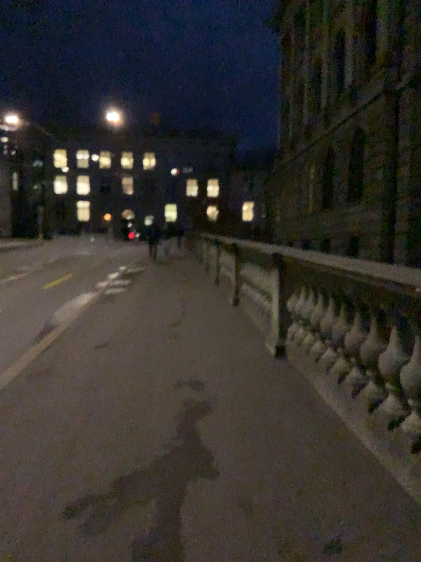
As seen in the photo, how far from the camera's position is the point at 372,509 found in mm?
2143

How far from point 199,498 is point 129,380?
1.91 meters

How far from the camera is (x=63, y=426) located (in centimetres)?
318

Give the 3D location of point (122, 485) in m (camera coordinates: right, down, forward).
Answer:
(-0.44, 1.07, 2.42)

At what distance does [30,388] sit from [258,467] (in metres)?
2.23

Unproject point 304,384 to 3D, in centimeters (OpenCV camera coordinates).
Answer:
(77, 89, 385)

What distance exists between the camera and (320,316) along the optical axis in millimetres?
3904

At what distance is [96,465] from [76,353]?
7.96ft

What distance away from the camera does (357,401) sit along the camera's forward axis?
3053 millimetres

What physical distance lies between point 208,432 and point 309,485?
2.70ft

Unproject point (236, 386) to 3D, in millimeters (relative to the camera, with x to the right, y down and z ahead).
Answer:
(220, 903, 3840)

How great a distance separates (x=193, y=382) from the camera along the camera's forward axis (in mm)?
3975

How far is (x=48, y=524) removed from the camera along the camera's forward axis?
2125 mm

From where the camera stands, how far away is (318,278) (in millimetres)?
3916

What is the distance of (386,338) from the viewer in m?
2.72

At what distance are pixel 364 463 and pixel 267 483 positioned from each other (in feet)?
1.83

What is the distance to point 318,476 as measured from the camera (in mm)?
2445
